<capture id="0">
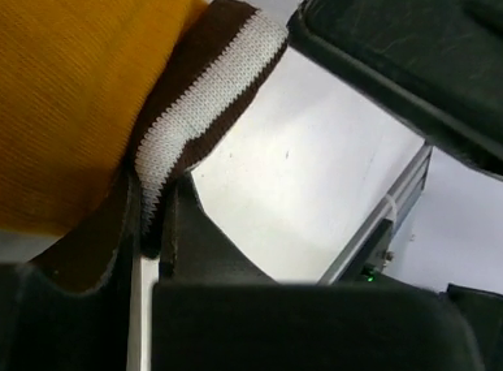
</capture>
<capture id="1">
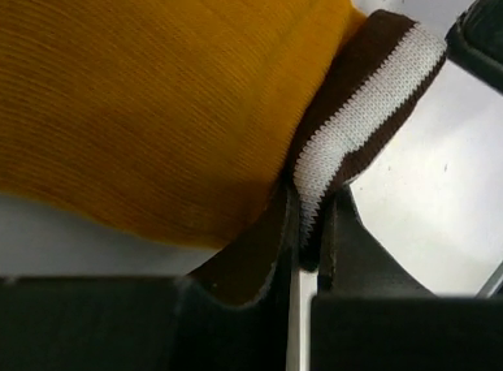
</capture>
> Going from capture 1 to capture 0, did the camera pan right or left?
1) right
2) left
1)
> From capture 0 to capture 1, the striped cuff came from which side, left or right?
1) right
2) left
2)
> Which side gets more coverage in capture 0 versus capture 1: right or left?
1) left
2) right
2)
